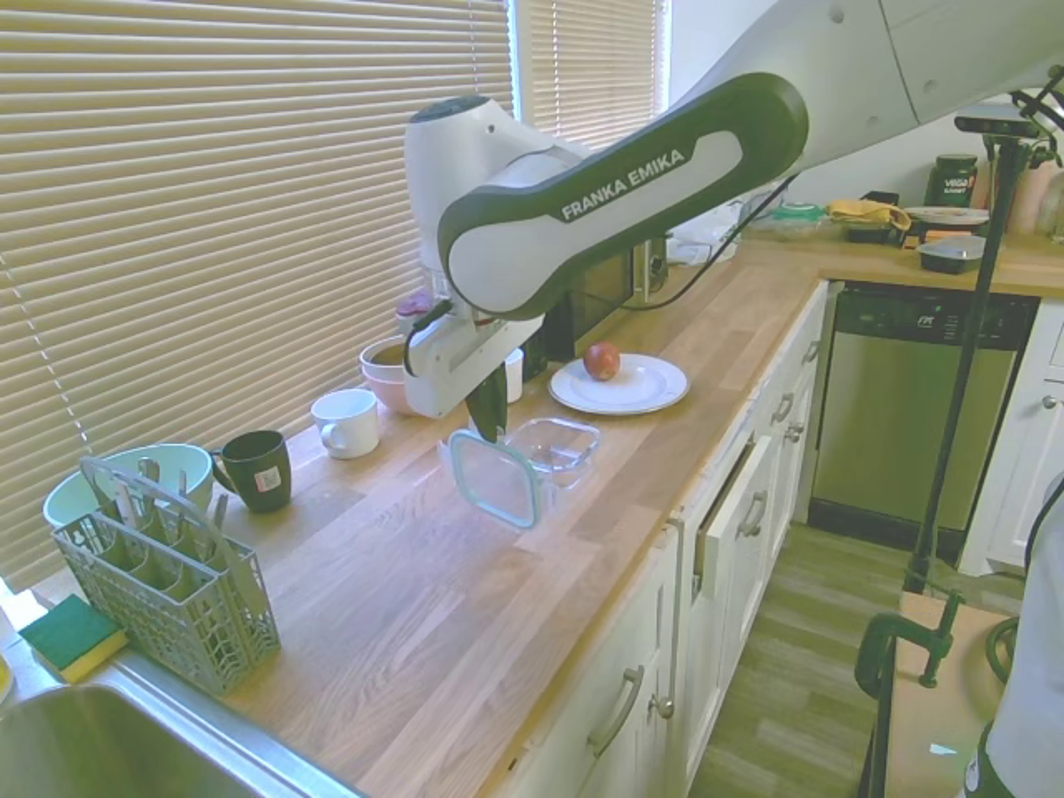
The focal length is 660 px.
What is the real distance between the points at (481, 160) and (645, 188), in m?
0.177
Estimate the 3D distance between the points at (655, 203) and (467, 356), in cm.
27.3
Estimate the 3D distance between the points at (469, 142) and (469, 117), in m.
0.018
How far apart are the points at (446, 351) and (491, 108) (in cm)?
20.5
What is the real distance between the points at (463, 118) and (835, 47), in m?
0.266
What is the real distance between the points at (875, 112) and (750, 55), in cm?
7.7
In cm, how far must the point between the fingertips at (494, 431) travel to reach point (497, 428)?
1.9
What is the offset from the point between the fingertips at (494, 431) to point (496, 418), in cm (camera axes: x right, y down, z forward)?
0.3, -1.6, -2.8
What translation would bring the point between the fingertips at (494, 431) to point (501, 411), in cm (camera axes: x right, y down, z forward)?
0.9, -2.3, -2.2
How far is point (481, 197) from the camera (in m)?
0.448
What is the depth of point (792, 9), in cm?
37.1
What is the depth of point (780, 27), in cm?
37.0
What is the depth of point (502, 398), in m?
0.719
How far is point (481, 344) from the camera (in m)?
0.640
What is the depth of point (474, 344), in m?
0.634
